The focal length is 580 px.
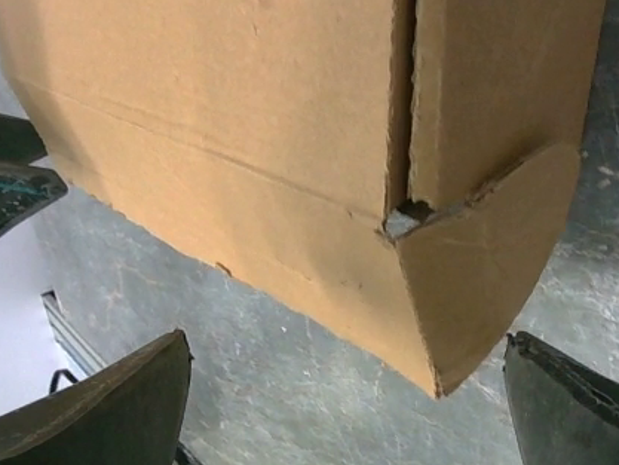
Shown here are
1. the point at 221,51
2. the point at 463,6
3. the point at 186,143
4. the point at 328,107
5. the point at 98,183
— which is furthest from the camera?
the point at 98,183

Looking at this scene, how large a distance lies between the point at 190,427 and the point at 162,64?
0.398 m

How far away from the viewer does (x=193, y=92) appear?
16.9 centimetres

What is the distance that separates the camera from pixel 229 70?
5.96 inches

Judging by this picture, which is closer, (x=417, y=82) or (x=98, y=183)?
(x=417, y=82)

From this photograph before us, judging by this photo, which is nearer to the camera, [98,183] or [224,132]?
[224,132]

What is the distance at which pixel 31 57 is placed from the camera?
0.258 metres

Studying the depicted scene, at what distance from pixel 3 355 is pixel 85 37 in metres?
0.741

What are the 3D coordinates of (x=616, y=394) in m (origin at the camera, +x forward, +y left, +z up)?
(0.095, -0.053, -0.028)

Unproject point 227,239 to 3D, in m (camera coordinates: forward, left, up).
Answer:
(0.194, 0.027, -0.003)

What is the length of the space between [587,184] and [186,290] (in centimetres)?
30.1

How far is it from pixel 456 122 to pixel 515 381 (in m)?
0.065

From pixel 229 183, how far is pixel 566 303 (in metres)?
0.107

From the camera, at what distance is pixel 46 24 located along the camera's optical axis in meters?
0.232

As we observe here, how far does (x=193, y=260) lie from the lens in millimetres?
378

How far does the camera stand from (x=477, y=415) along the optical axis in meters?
0.214

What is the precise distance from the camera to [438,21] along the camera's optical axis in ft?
0.346

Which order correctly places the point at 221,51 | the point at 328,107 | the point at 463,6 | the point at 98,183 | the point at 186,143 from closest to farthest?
the point at 463,6, the point at 328,107, the point at 221,51, the point at 186,143, the point at 98,183

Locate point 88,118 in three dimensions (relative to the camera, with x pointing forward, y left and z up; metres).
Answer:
(0.238, 0.087, 0.045)

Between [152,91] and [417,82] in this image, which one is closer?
[417,82]

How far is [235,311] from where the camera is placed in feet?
1.154

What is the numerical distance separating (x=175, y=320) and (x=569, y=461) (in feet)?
1.213

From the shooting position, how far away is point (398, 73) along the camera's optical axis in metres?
0.111
